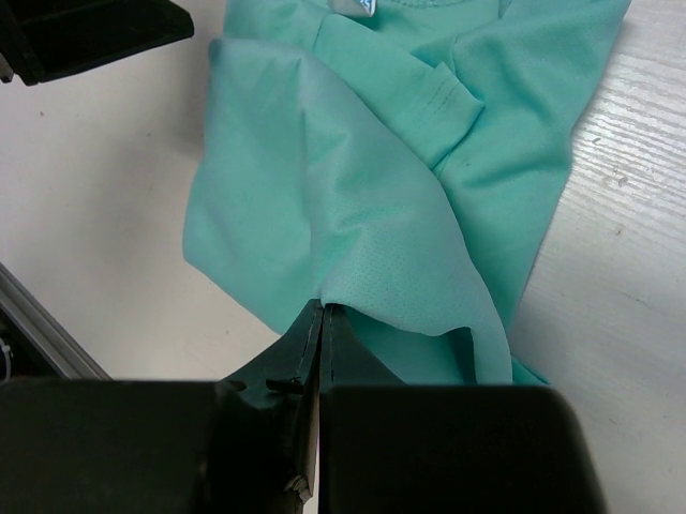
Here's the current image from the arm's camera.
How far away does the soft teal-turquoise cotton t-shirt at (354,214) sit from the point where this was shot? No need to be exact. 16 cm
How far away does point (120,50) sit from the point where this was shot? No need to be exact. 21 cm
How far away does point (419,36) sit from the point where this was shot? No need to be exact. 22 cm
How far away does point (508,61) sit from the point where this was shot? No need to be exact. 18 cm
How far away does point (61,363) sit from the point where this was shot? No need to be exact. 47 cm
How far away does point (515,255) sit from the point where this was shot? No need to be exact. 21 cm
